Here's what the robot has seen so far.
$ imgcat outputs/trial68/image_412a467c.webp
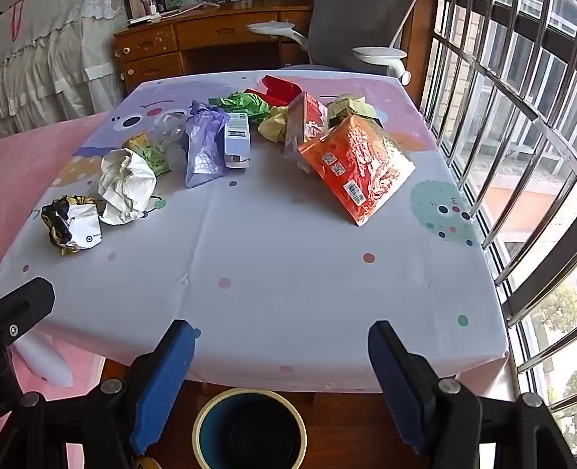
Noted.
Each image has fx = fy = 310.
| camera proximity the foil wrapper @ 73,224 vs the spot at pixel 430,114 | The foil wrapper @ 73,224 |
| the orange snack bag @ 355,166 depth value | 14 inches |
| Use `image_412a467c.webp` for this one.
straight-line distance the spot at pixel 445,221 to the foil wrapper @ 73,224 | 19 inches |
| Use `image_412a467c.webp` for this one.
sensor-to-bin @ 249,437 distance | 28 inches |
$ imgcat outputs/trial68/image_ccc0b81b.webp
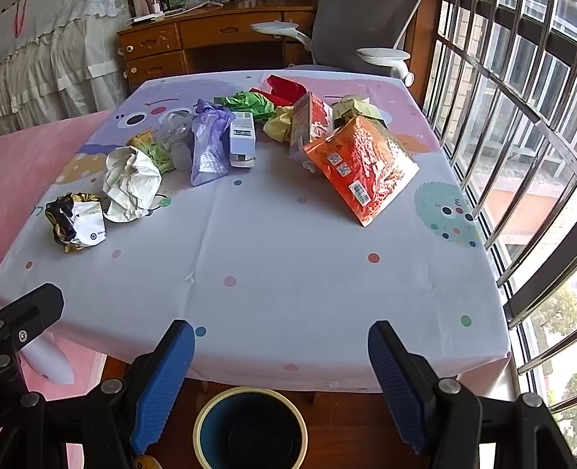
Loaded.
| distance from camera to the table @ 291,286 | 12 inches |
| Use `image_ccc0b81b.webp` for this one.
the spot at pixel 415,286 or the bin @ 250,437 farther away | The bin @ 250,437 |
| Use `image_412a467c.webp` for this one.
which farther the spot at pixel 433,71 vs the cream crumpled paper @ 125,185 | The spot at pixel 433,71 |
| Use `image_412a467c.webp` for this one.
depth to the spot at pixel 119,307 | 11 inches |
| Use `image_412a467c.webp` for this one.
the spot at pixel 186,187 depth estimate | 16 inches |
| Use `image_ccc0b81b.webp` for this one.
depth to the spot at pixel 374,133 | 15 inches |
